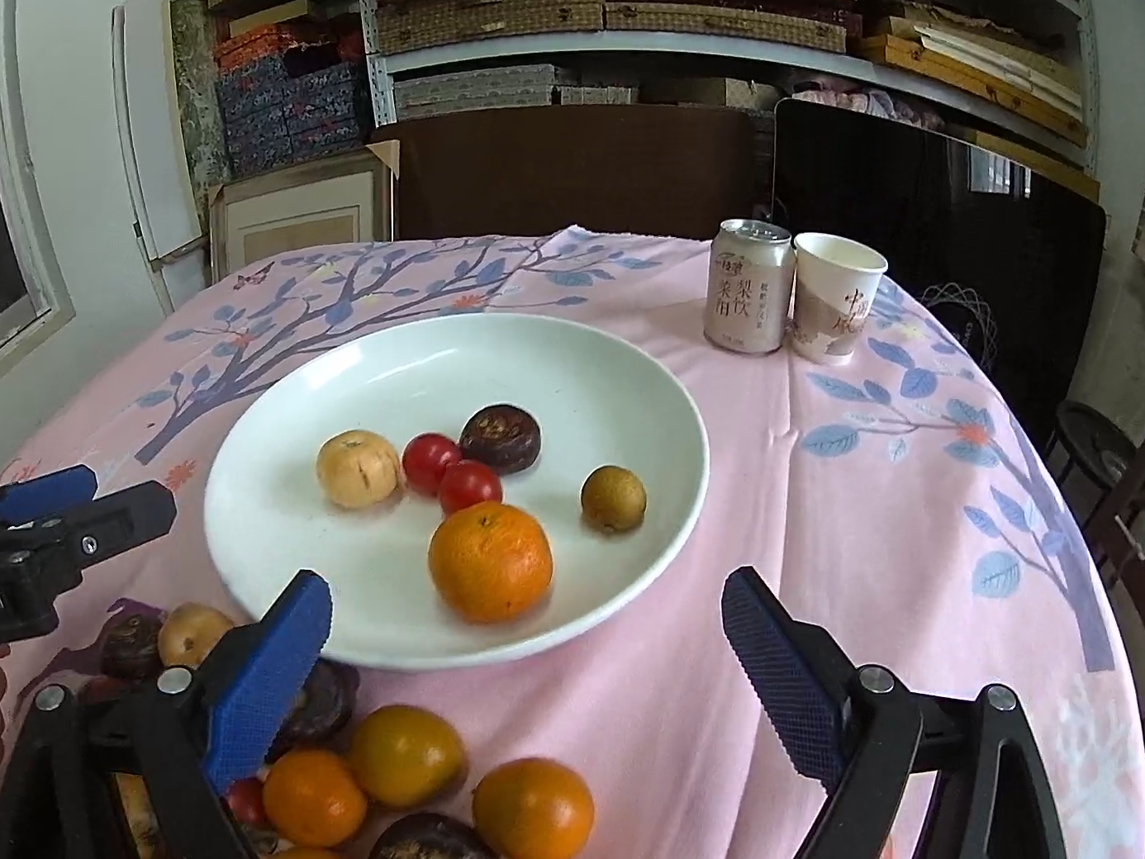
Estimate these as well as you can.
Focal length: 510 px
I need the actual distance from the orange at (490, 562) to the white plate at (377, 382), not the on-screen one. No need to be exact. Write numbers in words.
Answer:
nineteen centimetres
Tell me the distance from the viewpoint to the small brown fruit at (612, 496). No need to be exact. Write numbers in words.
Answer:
twenty-two centimetres
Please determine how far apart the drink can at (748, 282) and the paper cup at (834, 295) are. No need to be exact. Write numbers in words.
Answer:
six centimetres
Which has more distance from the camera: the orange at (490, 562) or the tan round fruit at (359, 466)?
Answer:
the tan round fruit
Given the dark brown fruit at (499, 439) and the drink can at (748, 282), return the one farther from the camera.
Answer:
the drink can
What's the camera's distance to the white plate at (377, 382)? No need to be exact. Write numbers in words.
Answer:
thirty-three centimetres
